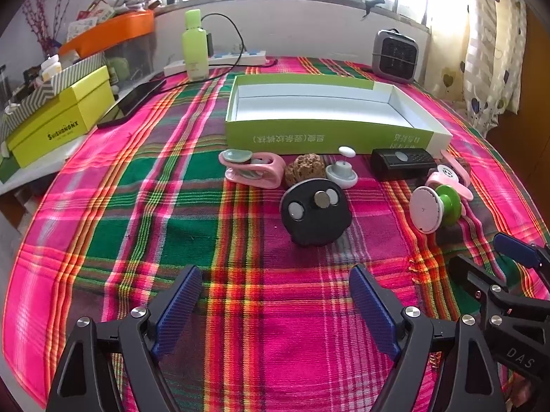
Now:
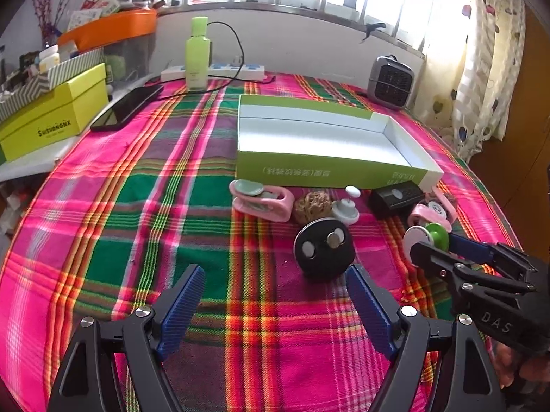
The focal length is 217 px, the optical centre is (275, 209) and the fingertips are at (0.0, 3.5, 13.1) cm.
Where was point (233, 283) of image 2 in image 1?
[220, 250]
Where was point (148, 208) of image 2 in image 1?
[145, 186]
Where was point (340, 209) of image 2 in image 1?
[336, 172]
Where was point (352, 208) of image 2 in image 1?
[349, 170]
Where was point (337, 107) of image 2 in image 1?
[338, 80]
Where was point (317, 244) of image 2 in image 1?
[306, 206]
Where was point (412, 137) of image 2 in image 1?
[419, 105]
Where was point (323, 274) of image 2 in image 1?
[315, 239]
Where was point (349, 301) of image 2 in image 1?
[346, 270]
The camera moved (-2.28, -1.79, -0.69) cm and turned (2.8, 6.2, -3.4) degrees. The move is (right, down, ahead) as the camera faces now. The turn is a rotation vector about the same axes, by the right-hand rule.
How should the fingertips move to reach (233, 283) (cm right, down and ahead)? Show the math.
Same point in image 1: (220, 250)
Lens distortion: small
With the camera's turn undone = (220, 250) rotated by (-2.8, -6.2, 3.4) degrees = (191, 259)
Parallax in x = 191 − 233 = -42 px
Pixels from centre = 191 − 275 = -84 px
Depth = (focal length × move right − pixels from centre × move ahead) ÷ parallax = (217 × (-2.28) − (-84) × (-0.69)) ÷ (-42) = (-494.76 − 57.96) ÷ (-42) = -552.72 ÷ (-42) = 13.2 cm
Right of the camera ≈ -2.7 cm
Down from the camera ≈ 4.8 cm
From the fingertips = (right, down, depth) − fingertips = (-2.7, 4.8, 13.2) − (0.0, 3.5, 13.1) = (-2.7, 1.3, 0.1) cm
Between the fingers? maybe
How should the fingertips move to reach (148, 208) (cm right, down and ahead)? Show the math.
Same point in image 1: (145, 186)
Lens distortion: too large to triangulate
Depth ≈ 15.7 cm
Right of the camera ≈ -10.4 cm
Down from the camera ≈ -0.1 cm
From the fingertips = (right, down, depth) − fingertips = (-10.4, -0.1, 15.7) − (0.0, 3.5, 13.1) = (-10.4, -3.6, 2.6) cm
Between the fingers? no
